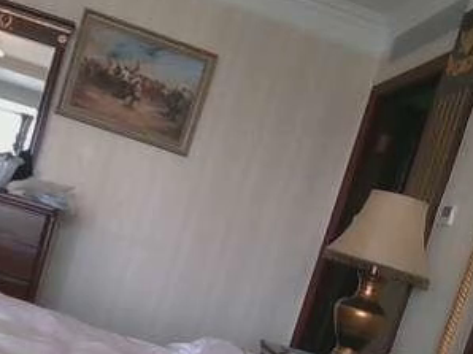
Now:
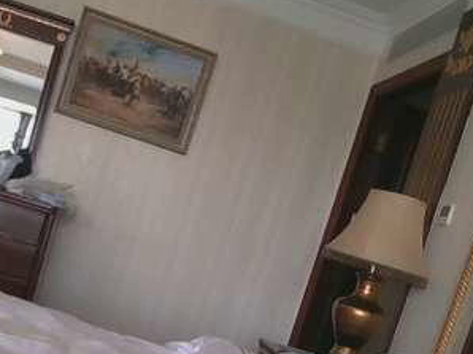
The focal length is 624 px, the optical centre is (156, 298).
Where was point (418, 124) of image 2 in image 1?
[419, 125]
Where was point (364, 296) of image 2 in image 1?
[365, 296]
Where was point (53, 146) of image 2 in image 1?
[54, 148]
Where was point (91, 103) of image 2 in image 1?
[91, 105]
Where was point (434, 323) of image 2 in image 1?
[435, 323]
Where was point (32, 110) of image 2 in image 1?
[33, 112]
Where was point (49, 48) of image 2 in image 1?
[50, 50]
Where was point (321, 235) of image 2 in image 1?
[322, 236]
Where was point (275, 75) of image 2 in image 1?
[276, 76]
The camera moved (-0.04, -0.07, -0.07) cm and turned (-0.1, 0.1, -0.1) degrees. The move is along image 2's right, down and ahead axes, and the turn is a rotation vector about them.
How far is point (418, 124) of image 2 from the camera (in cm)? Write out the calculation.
Match in image 1: (419, 125)
Lens distortion: small
Corrected for the turn = (419, 125) rotated by (0.1, -0.1, 0.1) degrees = (418, 124)
Shift in x = 418 - 418 = 0 px, too small to triangulate
Estimated depth ≈ 349.5 cm
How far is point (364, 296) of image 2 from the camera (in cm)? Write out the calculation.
Match in image 1: (365, 296)
Lens distortion: small
Corrected for the turn = (365, 296) rotated by (0.1, -0.1, 0.1) degrees = (364, 295)
Shift in y = 295 - 296 = -1 px, too small to triangulate
Estimated depth ≈ 256.6 cm
